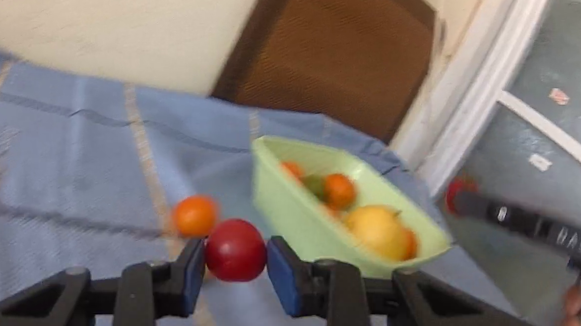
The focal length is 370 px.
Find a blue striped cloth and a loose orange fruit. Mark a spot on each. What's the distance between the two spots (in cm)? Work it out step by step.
Blue striped cloth: pixel (9, 156), depth ≈ 23.7 cm
Loose orange fruit: pixel (195, 215), depth ≈ 24.9 cm
Gap across the image ≈ 14.8 cm
Depth gap = 24.9 − 23.7 = 1.2 cm
Distance = √(gap across the image² + depth gap²) = √(14.8² + 1.2²) = 14.8 cm
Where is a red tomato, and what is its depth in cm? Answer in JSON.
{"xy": [234, 250], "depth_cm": 15.0}
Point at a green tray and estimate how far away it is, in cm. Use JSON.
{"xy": [421, 222], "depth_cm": 36.3}
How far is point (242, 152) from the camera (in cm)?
43.6
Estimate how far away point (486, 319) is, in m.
0.062
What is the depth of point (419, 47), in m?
0.580
